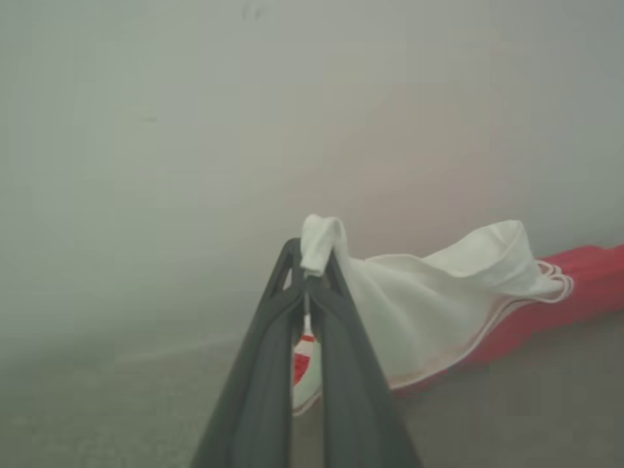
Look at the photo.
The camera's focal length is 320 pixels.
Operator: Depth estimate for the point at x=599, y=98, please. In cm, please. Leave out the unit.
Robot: 38.6
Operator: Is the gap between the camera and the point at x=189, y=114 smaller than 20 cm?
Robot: No
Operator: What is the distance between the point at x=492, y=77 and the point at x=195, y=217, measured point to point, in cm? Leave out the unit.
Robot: 38.2
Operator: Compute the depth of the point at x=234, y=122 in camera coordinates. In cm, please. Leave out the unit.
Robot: 33.3
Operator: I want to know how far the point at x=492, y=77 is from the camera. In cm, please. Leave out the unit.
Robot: 35.3
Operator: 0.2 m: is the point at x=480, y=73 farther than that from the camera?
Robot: Yes
